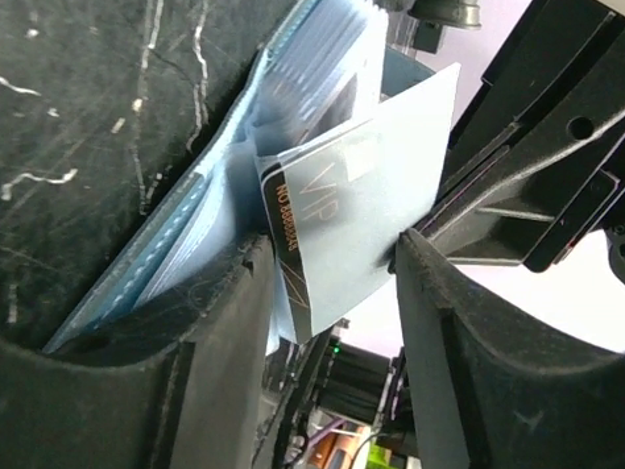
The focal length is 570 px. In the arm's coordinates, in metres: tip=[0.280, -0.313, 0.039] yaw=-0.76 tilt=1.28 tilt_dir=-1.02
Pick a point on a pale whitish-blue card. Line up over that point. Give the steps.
Pale whitish-blue card: pixel (373, 185)
Going straight down, the gripper lands at: (332, 237)
Error right in the picture ≈ 0.015 m
Error up in the picture ≈ 0.006 m
Picture right, in the arm's axes = (cos(yaw), sin(yaw)) = (cos(-0.76), sin(-0.76)) = (0.725, -0.689)
Picture up, in the arm's axes = (-sin(yaw), cos(yaw)) = (0.689, 0.725)
Move = error right × picture right + error up × picture up = 0.015 × (0.725, -0.689) + 0.006 × (0.689, 0.725) = (0.015, -0.006) m
Goal = tip + move = (0.280, -0.313) + (0.015, -0.006) = (0.295, -0.319) m
Length of the move = √(0.015² + (-0.006)²) = 0.016 m
Lined up before the move (within 0.02 m)? 0.016 < 0.02, so yes
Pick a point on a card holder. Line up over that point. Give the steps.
Card holder: pixel (189, 231)
Going straight down, the gripper lands at: (332, 237)
Error right in the picture ≈ -0.019 m
Error up in the picture ≈ 0.037 m
Picture right, in the arm's axes = (cos(yaw), sin(yaw)) = (cos(-0.76), sin(-0.76)) = (0.725, -0.689)
Picture up, in the arm's axes = (-sin(yaw), cos(yaw)) = (0.689, 0.725)
Move = error right × picture right + error up × picture up = -0.019 × (0.725, -0.689) + 0.037 × (0.689, 0.725) = (0.012, 0.040) m
Goal = tip + move = (0.280, -0.313) + (0.012, 0.040) = (0.292, -0.273) m
Length of the move = √(0.012² + 0.040²) = 0.042 m
Lined up before the move (within 0.02 m)? 0.042 ≥ 0.02, so no
